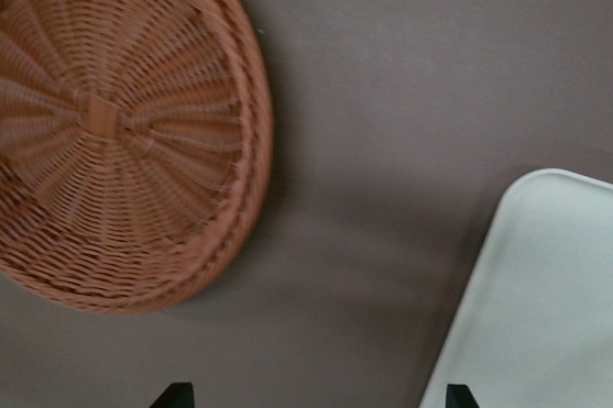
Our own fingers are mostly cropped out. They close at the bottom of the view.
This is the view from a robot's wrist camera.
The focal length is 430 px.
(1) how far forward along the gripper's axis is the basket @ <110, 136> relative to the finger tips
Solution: ~7.5 in.
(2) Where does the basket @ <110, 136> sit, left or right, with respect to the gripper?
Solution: Left.
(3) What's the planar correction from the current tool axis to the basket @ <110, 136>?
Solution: Left: 7.0 in, up: 4.4 in.
